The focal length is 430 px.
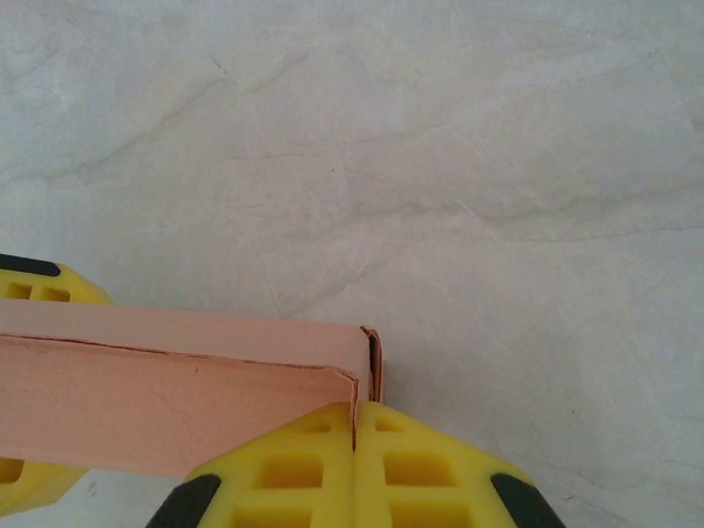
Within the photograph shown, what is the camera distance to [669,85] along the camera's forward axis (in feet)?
0.593

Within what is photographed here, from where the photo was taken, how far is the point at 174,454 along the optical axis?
10.0 cm

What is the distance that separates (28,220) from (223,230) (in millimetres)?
197

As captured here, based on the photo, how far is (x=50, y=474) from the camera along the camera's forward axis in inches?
5.93

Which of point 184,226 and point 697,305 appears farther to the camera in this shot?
point 184,226

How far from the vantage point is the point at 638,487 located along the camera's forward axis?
6.24 inches

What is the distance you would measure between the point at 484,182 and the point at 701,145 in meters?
0.084

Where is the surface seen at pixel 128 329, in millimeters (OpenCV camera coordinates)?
(-49, 14, 97)

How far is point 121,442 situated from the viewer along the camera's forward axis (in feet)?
0.331

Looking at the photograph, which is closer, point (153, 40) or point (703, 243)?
point (703, 243)

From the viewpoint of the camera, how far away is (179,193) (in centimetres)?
28.0

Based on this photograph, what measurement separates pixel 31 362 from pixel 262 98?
210 millimetres

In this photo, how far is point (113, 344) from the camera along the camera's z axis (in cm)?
9.5

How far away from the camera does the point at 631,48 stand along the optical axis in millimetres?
189

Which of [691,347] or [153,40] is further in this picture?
[153,40]

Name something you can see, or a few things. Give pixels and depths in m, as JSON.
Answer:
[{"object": "box", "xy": [165, 402], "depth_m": 0.097}]

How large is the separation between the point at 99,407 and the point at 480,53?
222 mm

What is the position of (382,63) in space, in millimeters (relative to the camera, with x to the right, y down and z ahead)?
(20, -112, 239)
